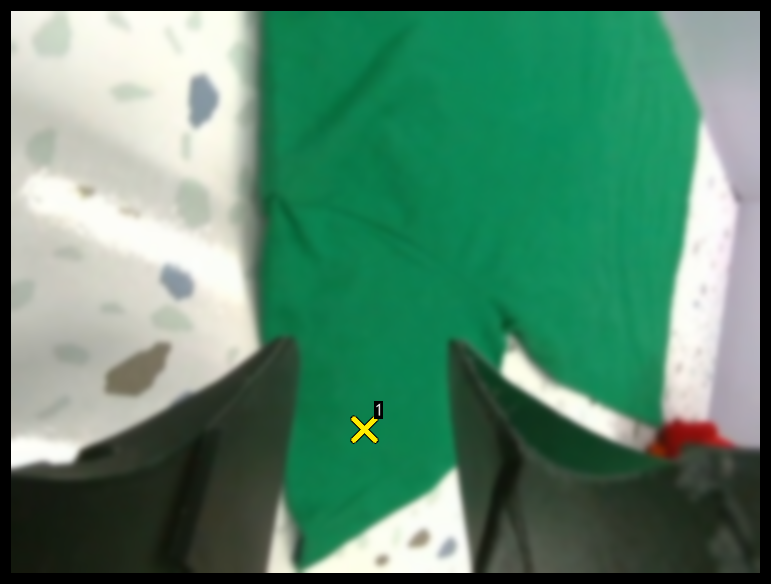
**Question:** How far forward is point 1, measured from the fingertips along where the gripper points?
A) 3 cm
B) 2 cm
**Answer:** A)

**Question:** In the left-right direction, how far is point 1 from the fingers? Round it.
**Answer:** 1 cm left.

